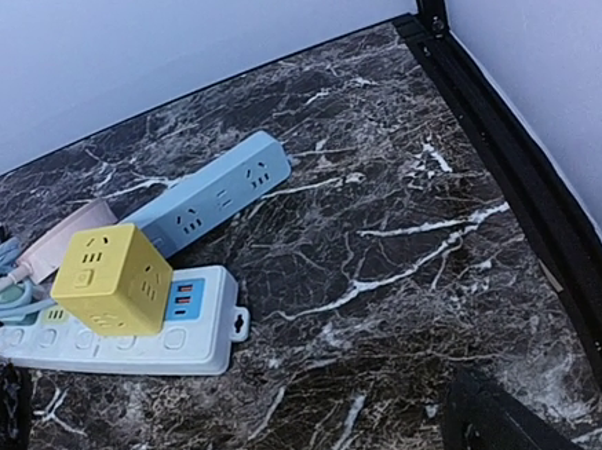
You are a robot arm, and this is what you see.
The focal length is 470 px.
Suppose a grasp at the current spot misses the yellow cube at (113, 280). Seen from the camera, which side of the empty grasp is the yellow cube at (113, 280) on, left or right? left
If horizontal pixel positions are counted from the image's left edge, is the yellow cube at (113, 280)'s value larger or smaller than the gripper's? smaller
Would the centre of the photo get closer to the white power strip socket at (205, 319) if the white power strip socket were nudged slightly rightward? yes
